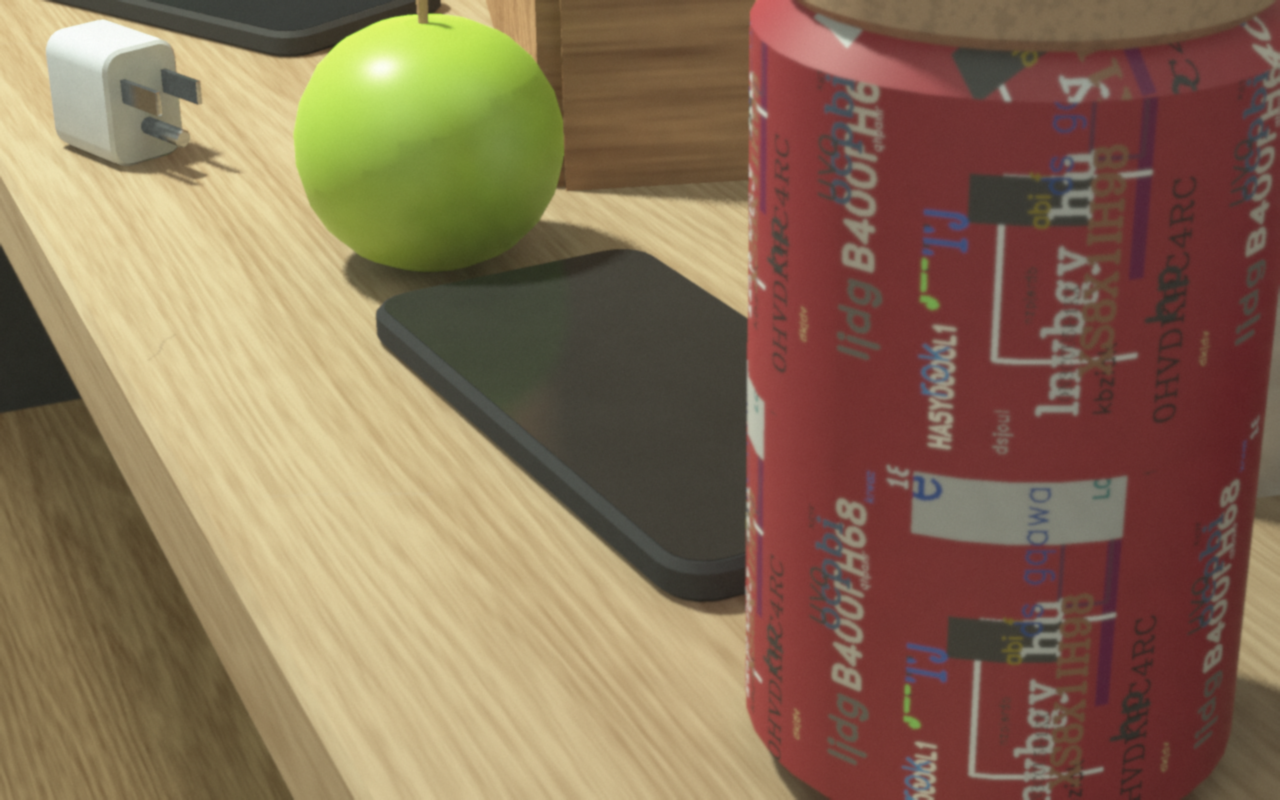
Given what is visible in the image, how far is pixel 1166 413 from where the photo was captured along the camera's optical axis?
0.321 meters

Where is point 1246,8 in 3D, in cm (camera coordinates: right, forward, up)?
(7.8, 30.6, 5.0)

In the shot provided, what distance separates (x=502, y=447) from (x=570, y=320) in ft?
0.168

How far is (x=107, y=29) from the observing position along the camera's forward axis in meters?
0.638

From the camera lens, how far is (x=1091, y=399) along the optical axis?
12.44 inches

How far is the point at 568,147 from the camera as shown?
1.994ft

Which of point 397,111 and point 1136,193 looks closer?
point 1136,193

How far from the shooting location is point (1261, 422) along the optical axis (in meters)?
0.343

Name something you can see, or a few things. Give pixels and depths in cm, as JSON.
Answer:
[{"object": "phone", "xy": [604, 400], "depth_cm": 47.8}]

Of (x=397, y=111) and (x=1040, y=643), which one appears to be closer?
(x=1040, y=643)

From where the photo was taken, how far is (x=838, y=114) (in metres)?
0.311

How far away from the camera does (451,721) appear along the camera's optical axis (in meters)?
0.387

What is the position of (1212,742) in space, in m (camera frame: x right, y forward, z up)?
(0.086, 0.357, -0.051)

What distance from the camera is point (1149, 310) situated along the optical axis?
31.3 centimetres

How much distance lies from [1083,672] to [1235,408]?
0.043 metres

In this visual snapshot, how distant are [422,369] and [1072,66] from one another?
9.07 inches

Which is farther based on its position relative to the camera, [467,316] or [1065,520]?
[467,316]

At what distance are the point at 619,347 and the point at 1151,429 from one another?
0.643 ft
